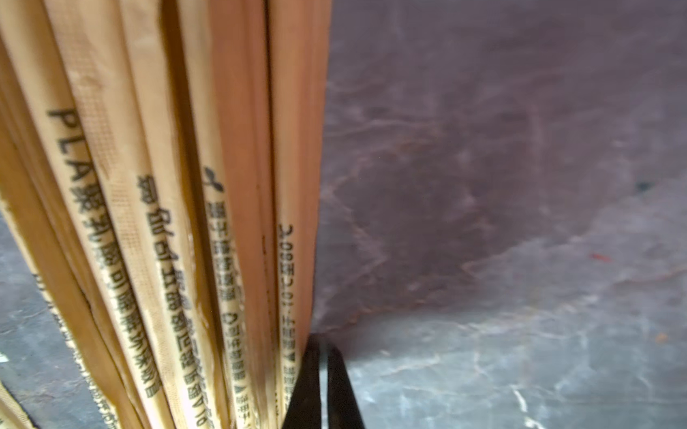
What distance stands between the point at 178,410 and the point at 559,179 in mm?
140

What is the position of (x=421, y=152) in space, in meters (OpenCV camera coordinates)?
(0.017, -0.013, 0.063)

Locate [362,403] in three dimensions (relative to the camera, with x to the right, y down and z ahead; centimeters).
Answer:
(0.7, 6.7, 10.5)

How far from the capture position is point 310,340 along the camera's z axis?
92mm

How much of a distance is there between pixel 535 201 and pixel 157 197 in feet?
0.297

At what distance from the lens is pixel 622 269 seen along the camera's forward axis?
7.5cm

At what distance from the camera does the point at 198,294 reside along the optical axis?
74mm

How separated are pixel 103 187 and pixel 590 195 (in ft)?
0.381

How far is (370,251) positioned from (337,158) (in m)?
0.026

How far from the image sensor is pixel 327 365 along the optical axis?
95mm

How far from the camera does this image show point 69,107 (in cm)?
5.7

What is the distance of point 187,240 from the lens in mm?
67

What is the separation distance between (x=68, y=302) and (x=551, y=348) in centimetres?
14.8

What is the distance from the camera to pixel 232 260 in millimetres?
67

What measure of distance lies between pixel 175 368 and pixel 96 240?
4.7 centimetres

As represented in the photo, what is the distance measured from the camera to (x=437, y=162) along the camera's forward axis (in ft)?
0.211

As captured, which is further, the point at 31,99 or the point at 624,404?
the point at 624,404

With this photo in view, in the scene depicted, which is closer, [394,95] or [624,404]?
[394,95]

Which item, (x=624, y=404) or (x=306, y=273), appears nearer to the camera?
(x=306, y=273)

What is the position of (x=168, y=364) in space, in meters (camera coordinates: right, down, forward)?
(-0.060, 0.048, 0.089)

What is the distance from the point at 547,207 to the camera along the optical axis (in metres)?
0.068
